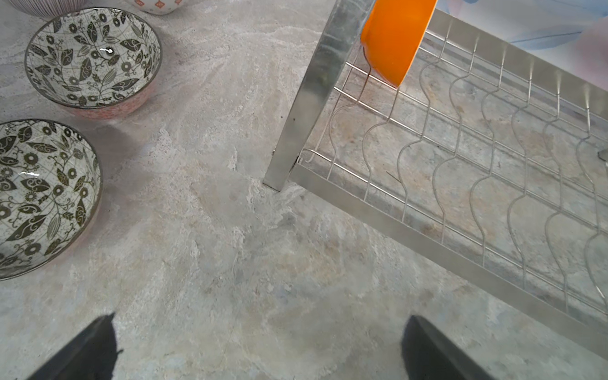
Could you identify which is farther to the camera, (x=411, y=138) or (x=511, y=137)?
(x=511, y=137)

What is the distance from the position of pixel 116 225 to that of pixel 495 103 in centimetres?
49.6

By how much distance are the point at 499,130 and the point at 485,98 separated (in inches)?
1.93

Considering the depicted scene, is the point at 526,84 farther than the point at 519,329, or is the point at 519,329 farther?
the point at 526,84

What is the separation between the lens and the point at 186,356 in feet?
0.795

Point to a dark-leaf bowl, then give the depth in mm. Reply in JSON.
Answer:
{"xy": [7, 202], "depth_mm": 225}

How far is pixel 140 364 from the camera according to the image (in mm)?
231

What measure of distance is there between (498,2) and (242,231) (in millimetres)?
468

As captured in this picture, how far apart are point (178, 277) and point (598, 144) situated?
1.861 ft

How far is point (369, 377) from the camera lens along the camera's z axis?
11.05 inches

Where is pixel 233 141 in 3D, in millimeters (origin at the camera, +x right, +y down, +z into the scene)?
(-79, -50, 322)

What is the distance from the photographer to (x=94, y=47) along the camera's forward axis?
0.287 metres

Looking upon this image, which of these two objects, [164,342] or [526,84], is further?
[526,84]

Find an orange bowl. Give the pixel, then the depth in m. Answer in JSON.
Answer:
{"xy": [401, 22], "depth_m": 0.293}

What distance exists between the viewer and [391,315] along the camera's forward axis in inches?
12.03

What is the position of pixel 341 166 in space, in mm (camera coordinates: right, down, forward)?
(38, -26, 348)

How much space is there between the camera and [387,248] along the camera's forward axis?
330 millimetres

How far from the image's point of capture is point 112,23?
0.915 feet

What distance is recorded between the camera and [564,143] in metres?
0.465
